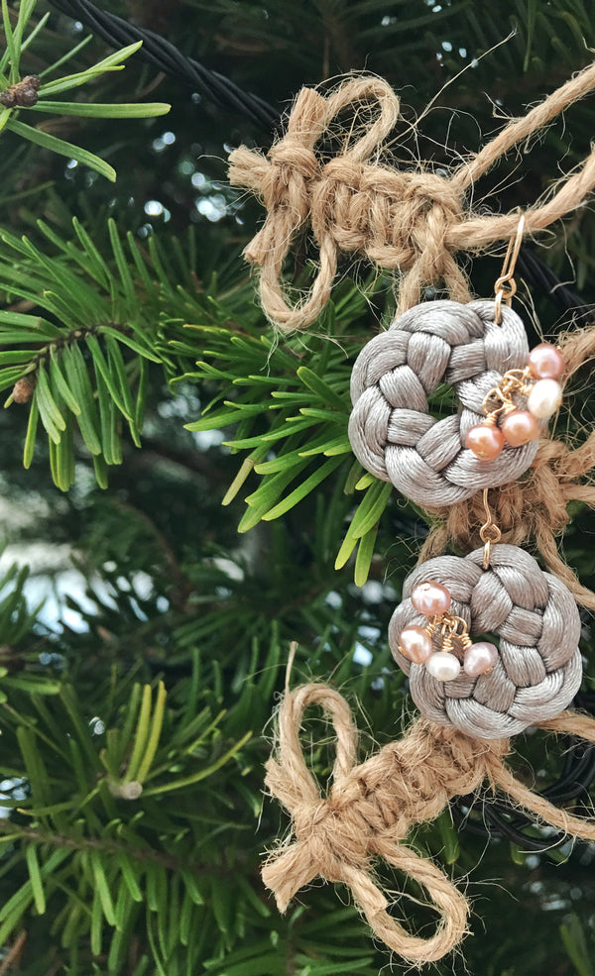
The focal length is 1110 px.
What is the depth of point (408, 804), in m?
0.178
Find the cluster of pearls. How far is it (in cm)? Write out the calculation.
Location: (516, 417)
Edges: (479, 457), (560, 353)
Size in the image = sqrt((560 - 479)^2 + (457 - 353)^2) = 132 px
Actual size ≈ 1.9 cm
Distance = focal length * actual size / size in the image = 1110 * 1.9 / 132 = 16.0 cm
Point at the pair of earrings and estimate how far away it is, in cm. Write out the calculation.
Location: (456, 476)
Edges: (444, 301), (496, 737)
Size in the image = sqrt((496 - 444)^2 + (737 - 301)^2) = 439 px
Actual size ≈ 6.6 cm
Distance = focal length * actual size / size in the image = 1110 * 6.6 / 439 = 16.7 cm
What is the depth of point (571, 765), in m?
0.191
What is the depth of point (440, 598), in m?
0.165
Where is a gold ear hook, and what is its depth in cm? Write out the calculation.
Location: (508, 272)
Edges: (496, 323), (523, 214)
Size in the image = sqrt((523 - 496)^2 + (323 - 214)^2) = 112 px
Actual size ≈ 1.7 cm
Distance = focal length * actual size / size in the image = 1110 * 1.7 / 112 = 16.8 cm
